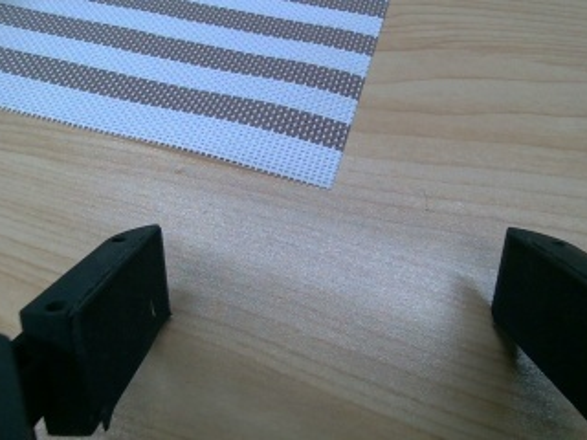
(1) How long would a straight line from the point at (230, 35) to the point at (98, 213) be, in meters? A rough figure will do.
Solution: ~0.08 m.
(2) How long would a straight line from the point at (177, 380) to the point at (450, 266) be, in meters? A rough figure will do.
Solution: ~0.07 m.
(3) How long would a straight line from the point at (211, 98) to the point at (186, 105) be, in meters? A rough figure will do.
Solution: ~0.01 m.
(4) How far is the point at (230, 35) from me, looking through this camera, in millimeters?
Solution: ~150 mm.
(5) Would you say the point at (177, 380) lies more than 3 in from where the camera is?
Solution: Yes.
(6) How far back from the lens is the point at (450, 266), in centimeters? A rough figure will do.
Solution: ~11 cm.
